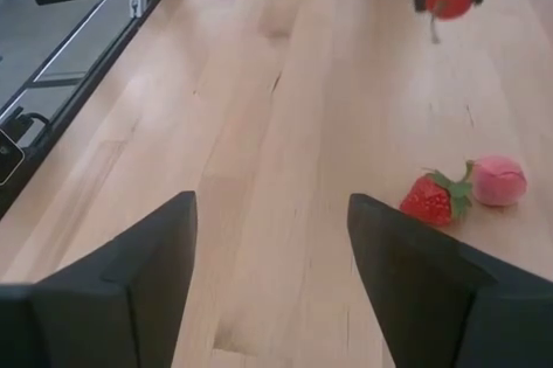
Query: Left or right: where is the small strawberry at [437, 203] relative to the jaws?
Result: Looks like right.
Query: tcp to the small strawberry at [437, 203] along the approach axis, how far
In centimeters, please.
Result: Close to 11.0 cm.
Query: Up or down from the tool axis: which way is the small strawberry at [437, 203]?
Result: Go down.
